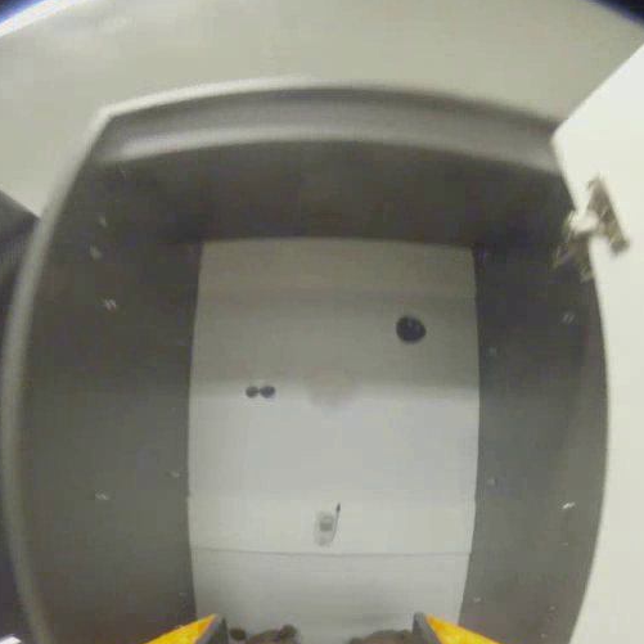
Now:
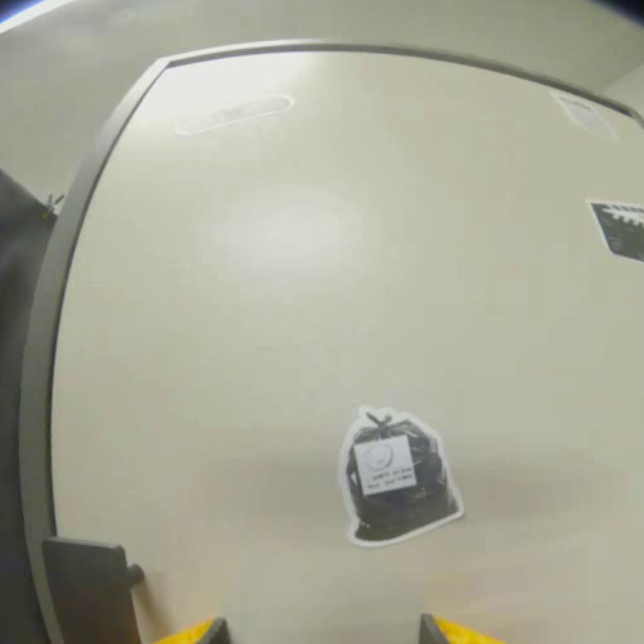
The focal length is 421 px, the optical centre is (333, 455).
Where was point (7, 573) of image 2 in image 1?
[2, 566]
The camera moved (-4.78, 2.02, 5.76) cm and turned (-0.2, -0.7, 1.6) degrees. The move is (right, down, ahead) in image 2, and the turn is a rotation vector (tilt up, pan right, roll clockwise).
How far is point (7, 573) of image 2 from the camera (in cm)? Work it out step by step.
Same point in image 1: (2, 566)
Lens distortion: too large to triangulate
Depth ≈ 56.1 cm
